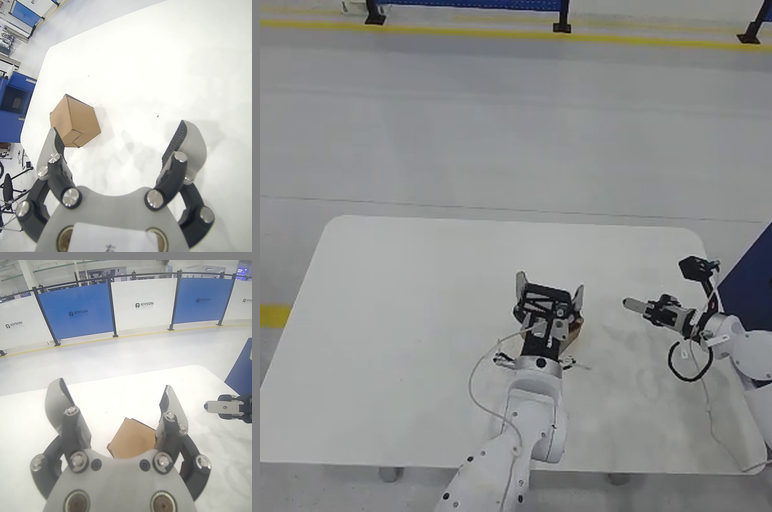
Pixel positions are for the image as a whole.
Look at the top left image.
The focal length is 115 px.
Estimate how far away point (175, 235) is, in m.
0.045
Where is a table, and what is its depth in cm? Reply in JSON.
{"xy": [145, 59], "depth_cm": 24.2}
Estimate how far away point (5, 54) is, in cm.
437.2
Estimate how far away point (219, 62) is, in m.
0.166
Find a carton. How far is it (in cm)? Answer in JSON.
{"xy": [75, 123], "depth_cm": 22.8}
